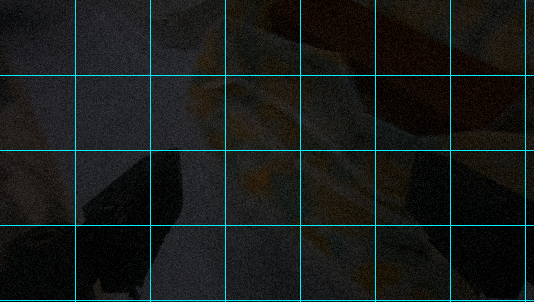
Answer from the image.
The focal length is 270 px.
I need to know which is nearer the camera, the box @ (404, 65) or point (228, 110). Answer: the box @ (404, 65)
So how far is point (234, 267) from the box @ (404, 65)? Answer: 16.9 centimetres
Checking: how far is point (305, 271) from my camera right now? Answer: 16.5 centimetres
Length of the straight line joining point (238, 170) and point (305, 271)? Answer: 8.1 centimetres
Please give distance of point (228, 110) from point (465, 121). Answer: 16.3 centimetres
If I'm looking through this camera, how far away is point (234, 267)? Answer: 17.1 centimetres
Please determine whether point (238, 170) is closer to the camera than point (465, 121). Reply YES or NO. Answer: NO
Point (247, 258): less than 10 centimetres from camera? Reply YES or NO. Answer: NO
